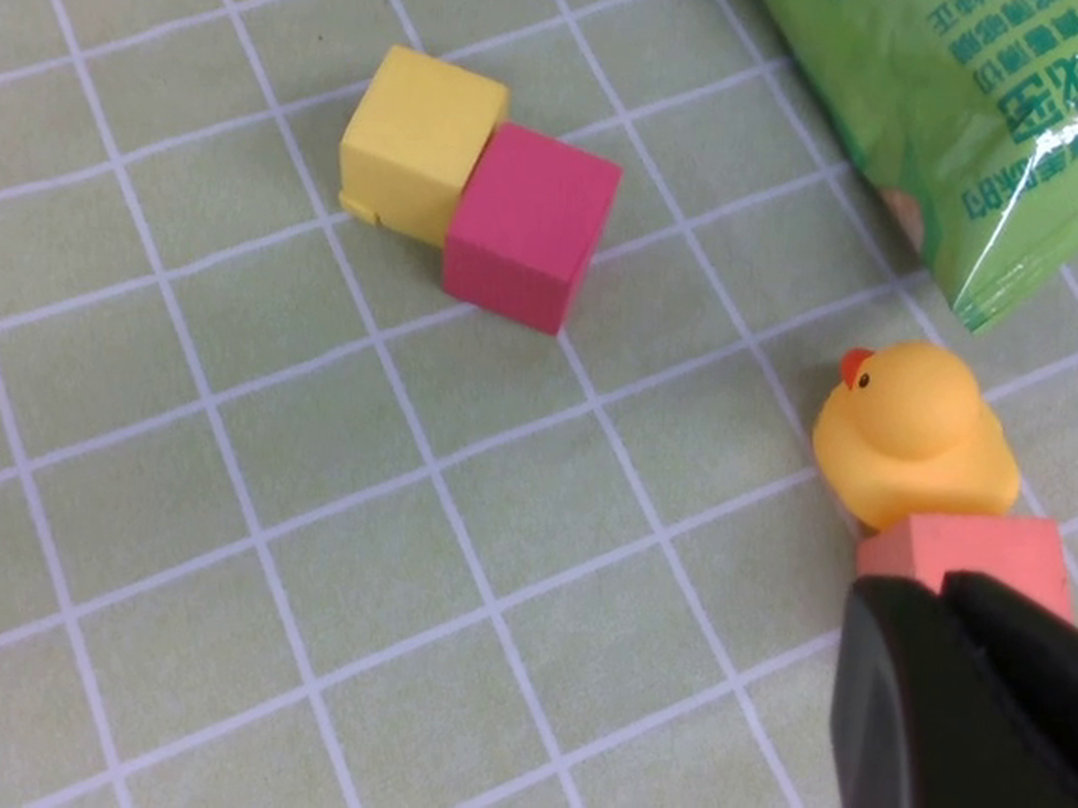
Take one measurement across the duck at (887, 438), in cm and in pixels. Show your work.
Physical size: about 4.7 cm
Opposite edges: (815, 450), (998, 420)
Size in the image = sqrt((998 - 815)^2 + (450 - 420)^2) = 185 px
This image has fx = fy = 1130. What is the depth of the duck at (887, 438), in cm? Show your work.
Depth = focal length * physical size / size in the image = 1130 * 4.7 / 185 = 28.7 cm
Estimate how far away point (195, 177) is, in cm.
34.1
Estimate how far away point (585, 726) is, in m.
0.285
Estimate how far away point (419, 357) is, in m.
0.322
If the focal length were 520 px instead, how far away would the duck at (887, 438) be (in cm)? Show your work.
Depth = focal length * physical size / size in the image = 520 * 4.7 / 185 = 13.2 cm
